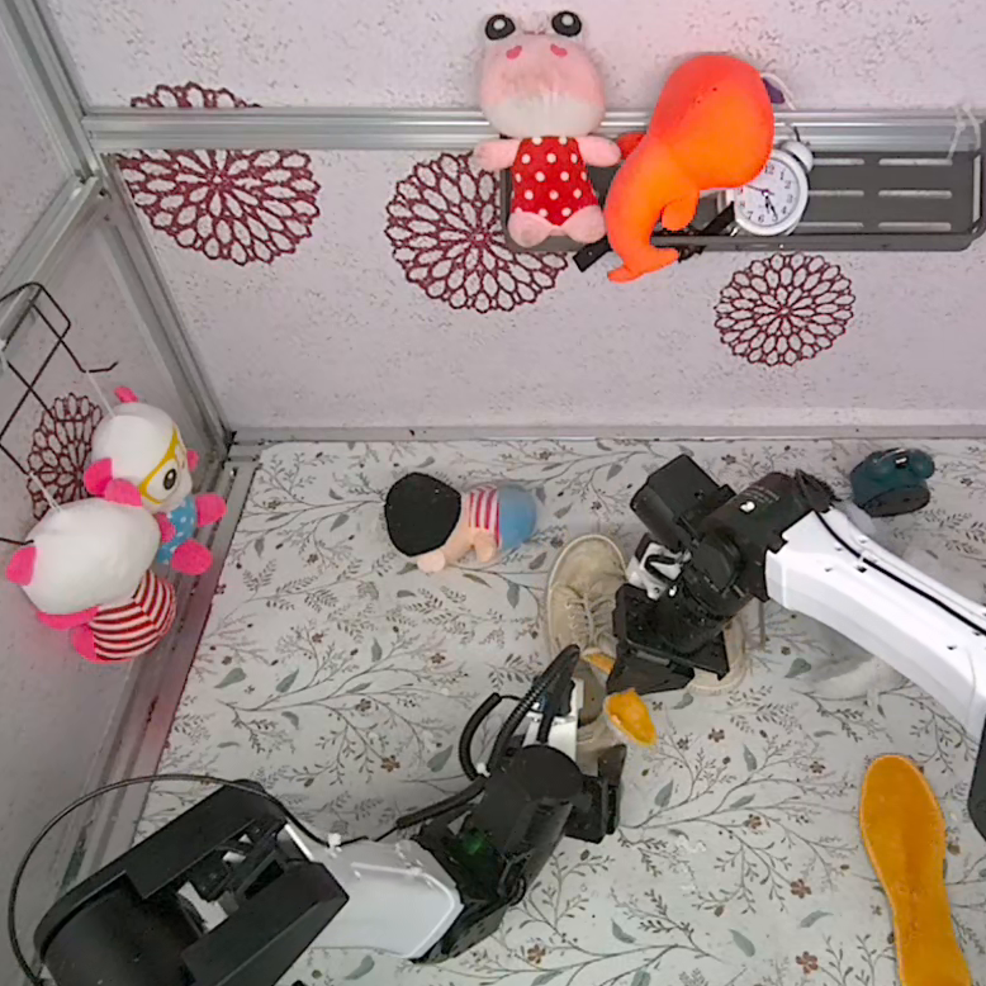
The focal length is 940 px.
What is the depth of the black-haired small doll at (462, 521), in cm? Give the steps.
Edge pixels: (384, 521), (539, 521)
Actual size ≈ 17.3 cm
Size in pixels = 539 - 384 = 155 px
Depth = focal length * actual size / size in pixels = 940 * 17.3 / 155 = 104.9 cm
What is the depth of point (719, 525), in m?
0.66
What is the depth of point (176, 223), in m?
1.04
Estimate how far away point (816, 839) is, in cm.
89.7
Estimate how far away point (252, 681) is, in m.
1.01
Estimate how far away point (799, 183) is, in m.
0.92
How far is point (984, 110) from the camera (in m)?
0.94
